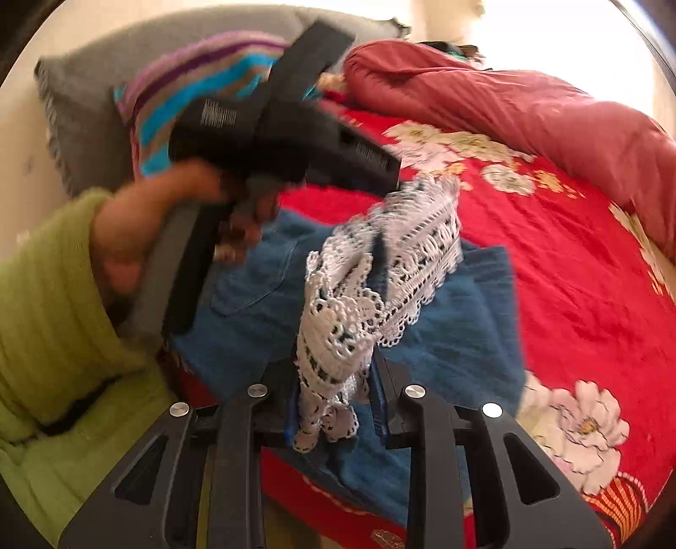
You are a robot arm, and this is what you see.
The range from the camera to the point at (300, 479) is 4.7 inches.
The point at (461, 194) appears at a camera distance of 12.6 inches.
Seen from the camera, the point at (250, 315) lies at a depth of 7.7 inches.
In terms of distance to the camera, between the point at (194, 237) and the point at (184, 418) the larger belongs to the point at (194, 237).
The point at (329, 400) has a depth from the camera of 3.5 inches.
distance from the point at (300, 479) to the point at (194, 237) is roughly 5.9 inches
